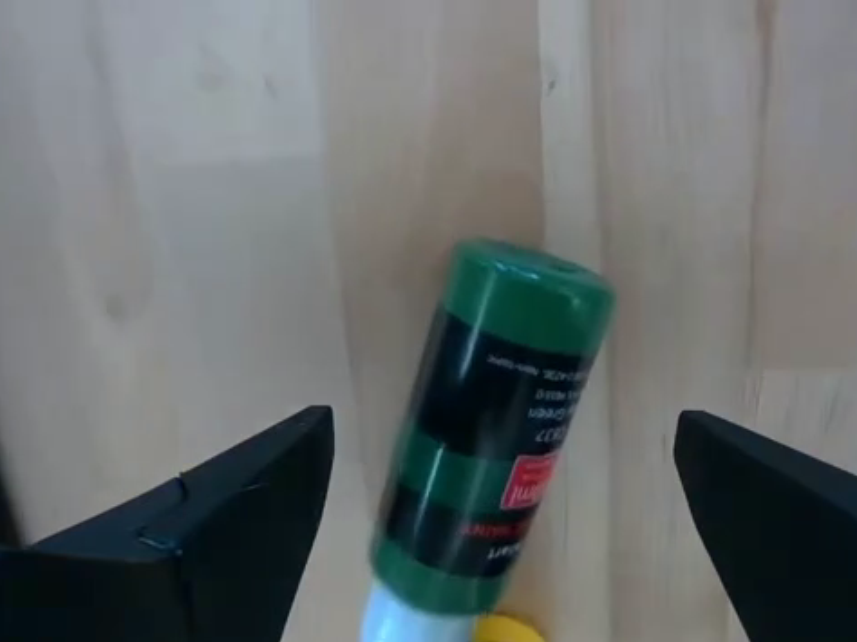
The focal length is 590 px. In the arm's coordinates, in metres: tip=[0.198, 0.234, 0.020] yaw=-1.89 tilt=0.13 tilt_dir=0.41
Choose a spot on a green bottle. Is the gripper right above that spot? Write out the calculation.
Green bottle: pixel (494, 443)
Spot straight below the gripper: (502, 432)
Offset right in the image ≈ -0.001 m
Offset up in the image ≈ -0.003 m
Image right, in the arm's axes = (cos(yaw), sin(yaw)) = (cos(-1.89), sin(-1.89)) = (-0.314, -0.949)
Image up, in the arm's axes = (-sin(yaw), cos(yaw)) = (0.949, -0.314)
Move = offset right × image right + offset up × image up = -0.001 × (-0.314, -0.949) + (-0.003) × (0.949, -0.314) = (-0.003, 0.002) m
New position = tip + move = (0.198, 0.234) + (-0.003, 0.002) = (0.195, 0.236) m
Length of the move = √((-0.003)² + 0.002²) = 0.004 m
Lined up (within 0.02 m)? 0.004 < 0.02, so yes
